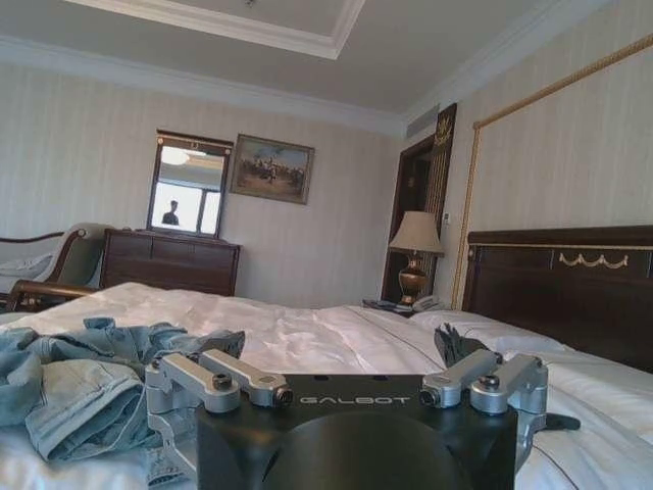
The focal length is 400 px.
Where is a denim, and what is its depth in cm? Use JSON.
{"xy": [71, 385], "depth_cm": 65.1}
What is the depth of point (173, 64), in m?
3.791
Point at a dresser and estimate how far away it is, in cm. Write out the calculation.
Pixel: (164, 260)
Endpoints: (104, 257), (237, 266)
Size in the image = √((237 - 104)² + (266 - 257)²) = 133 px
True size ≈ 113.2 cm
Depth = focal length × true size / size in the image = 400 × 113.2 / 133 = 340.5 cm
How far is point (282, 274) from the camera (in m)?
4.203
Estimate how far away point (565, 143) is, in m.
2.011
